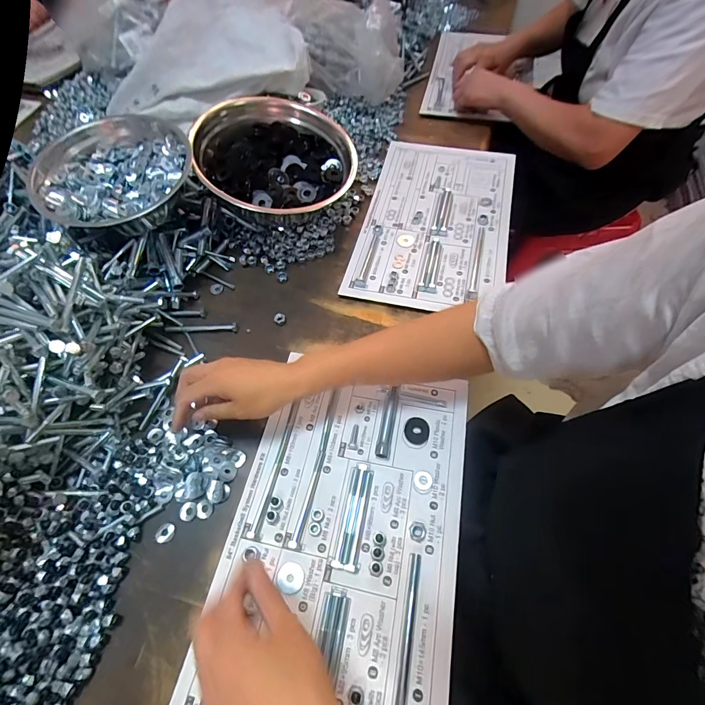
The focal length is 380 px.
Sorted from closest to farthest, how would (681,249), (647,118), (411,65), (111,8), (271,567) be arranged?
(681,249), (271,567), (647,118), (111,8), (411,65)

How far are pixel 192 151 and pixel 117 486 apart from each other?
1.462ft

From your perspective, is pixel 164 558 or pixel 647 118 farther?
pixel 647 118

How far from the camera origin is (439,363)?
40.1 cm

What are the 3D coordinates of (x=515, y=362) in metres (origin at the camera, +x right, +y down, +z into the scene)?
(0.159, 0.010, 0.366)

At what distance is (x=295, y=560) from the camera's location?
0.394m

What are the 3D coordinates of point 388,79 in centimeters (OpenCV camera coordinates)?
(7.6, -57.5, 79.3)

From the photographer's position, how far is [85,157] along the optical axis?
545 millimetres

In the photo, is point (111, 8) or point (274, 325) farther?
point (111, 8)

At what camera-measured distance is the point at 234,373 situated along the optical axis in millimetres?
405

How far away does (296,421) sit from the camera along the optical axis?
47.1 centimetres

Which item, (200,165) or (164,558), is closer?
(164,558)

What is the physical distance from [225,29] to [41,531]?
83.5cm

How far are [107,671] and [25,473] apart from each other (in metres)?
0.212

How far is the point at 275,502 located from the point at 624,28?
0.908 m

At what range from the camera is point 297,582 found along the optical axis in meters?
0.383

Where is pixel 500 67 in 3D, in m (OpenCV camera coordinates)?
(0.326, -0.627, 0.829)

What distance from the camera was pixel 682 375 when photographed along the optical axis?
0.697 feet

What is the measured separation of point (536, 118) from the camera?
2.219ft

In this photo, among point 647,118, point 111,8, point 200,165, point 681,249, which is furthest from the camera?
point 111,8

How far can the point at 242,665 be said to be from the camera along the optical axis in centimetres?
24.3

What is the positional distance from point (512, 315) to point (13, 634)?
54.4cm

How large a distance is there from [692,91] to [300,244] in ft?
2.305
